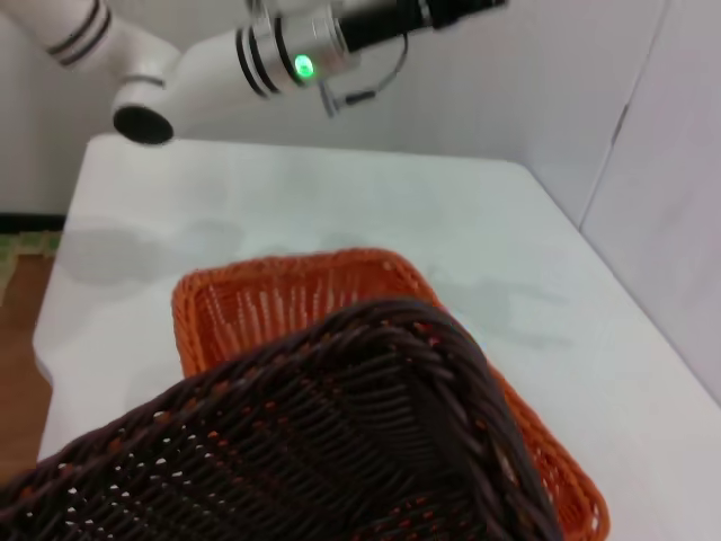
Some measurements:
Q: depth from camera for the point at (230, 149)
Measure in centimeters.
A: approx. 87.4 cm
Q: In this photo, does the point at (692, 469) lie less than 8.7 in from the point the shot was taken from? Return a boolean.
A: false
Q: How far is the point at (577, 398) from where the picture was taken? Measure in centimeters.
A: approx. 59.5 cm
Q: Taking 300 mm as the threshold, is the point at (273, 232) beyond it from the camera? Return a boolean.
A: true
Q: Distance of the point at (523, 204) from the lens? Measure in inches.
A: approx. 34.6 in
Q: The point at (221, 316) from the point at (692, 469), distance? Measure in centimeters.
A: approx. 39.0 cm
